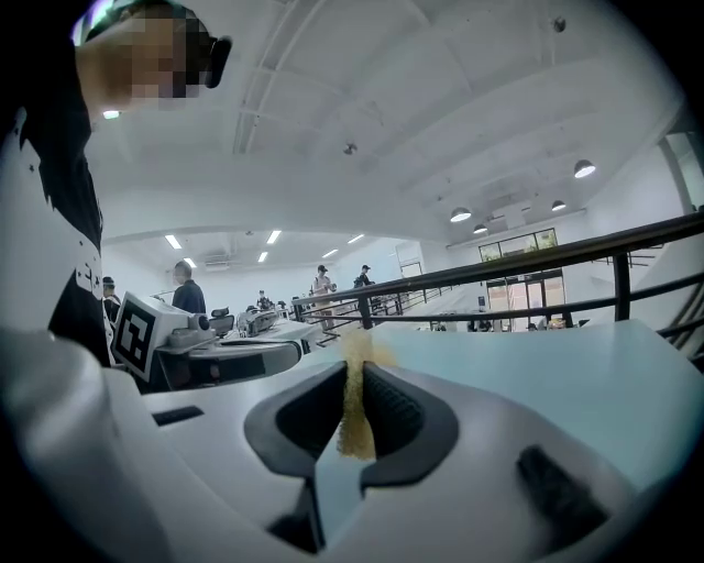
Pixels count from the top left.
viewer distance to the spot at pixel [363, 297]: 124 cm
the spot at pixel [433, 148] z-depth: 290 cm
shallower of the spot at pixel [389, 318] and the spot at pixel [370, 191]: The spot at pixel [389, 318]
depth at the spot at pixel [245, 329]: 128 cm
